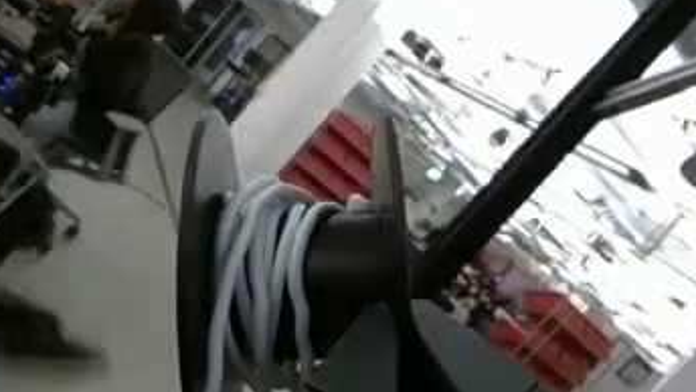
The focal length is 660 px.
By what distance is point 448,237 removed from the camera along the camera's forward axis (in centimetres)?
65.7

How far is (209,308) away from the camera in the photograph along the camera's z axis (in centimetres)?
11.7

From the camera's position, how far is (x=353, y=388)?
72 mm

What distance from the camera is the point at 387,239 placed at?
115 mm

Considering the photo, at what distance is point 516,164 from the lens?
0.651 m

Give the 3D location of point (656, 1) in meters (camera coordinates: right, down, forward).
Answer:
(0.306, -0.194, 0.660)

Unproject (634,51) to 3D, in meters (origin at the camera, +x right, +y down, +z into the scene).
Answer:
(0.280, -0.141, 0.650)

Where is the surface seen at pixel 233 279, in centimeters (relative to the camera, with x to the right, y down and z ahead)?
(-2.0, 1.5, 11.6)

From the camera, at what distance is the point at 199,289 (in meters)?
0.116

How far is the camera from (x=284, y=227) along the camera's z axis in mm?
121

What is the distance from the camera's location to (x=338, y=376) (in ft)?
0.245

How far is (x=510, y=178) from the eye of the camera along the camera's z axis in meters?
0.649
